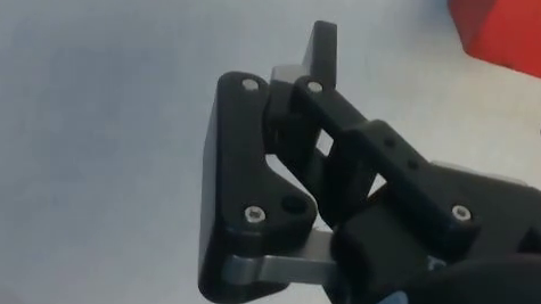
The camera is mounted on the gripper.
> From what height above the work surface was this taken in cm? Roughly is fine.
30
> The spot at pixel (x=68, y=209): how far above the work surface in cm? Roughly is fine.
0
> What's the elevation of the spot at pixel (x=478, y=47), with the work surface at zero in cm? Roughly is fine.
5
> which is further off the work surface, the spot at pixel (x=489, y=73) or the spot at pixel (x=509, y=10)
spot at pixel (x=509, y=10)
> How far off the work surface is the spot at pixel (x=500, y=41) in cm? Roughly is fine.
5
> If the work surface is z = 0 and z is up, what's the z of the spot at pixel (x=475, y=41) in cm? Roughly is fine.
5
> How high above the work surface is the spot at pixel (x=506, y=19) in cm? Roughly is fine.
5
